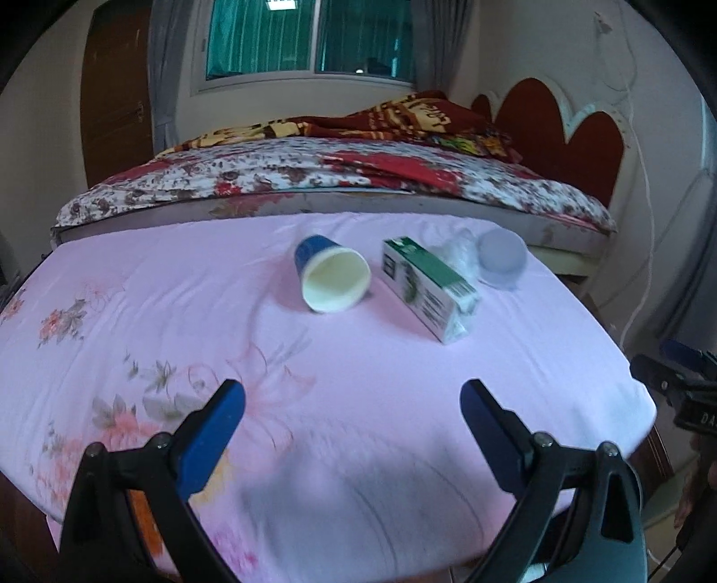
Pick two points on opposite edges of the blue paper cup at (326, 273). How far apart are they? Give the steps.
Real size ≈ 7.4 cm
Edges: (299, 279), (368, 264)
Size in the image = √((368 − 299)² + (279 − 264)²) = 71 px
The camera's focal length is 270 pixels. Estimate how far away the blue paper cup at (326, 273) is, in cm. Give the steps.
Distance = focal length × real size / size in the image = 270 × 7.4 / 71 = 28.1 cm
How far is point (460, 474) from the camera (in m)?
0.16
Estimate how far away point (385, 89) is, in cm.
151.8
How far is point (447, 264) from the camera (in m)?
0.30
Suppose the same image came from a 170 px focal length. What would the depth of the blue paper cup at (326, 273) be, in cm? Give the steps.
Distance = focal length × real size / size in the image = 170 × 7.4 / 71 = 17.7 cm
